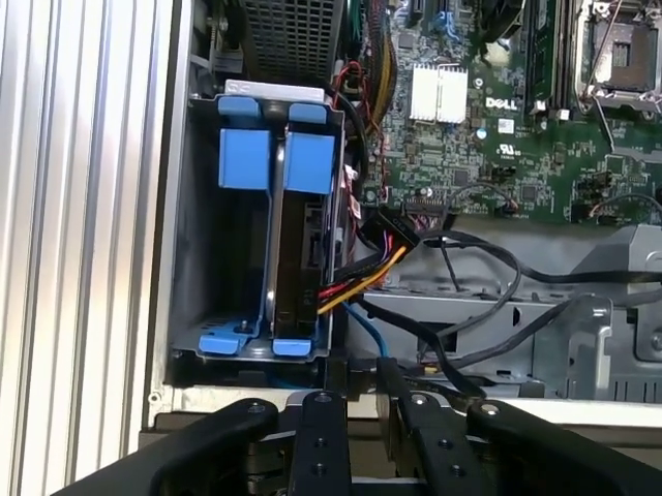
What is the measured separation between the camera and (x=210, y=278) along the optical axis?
0.824ft

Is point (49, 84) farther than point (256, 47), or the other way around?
point (49, 84)

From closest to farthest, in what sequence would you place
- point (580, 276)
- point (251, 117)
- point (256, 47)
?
point (251, 117) < point (256, 47) < point (580, 276)

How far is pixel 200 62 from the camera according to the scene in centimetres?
18.6

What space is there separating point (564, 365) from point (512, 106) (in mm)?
217

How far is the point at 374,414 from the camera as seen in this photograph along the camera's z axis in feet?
0.564

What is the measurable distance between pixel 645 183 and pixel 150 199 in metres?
0.415

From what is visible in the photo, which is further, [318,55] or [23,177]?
[23,177]

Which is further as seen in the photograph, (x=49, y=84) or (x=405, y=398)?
(x=49, y=84)

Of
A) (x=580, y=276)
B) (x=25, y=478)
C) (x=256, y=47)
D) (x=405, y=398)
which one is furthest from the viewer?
(x=25, y=478)

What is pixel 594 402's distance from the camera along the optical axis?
178 mm

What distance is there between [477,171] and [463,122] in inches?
1.60

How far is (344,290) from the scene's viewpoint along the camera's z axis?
7.07 inches

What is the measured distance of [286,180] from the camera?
0.596 ft

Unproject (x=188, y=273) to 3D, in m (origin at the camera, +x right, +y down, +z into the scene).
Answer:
(-0.070, 0.010, 0.200)

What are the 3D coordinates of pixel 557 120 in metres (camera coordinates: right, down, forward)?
(0.184, -0.108, 0.331)

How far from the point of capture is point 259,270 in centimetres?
32.5

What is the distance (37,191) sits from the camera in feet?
1.068

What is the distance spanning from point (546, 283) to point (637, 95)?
0.593 feet

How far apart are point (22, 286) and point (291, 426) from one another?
320mm

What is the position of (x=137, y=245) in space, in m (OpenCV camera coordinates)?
(-0.159, -0.006, 0.332)

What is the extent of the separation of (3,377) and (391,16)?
0.421 meters

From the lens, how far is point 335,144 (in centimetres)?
18.7
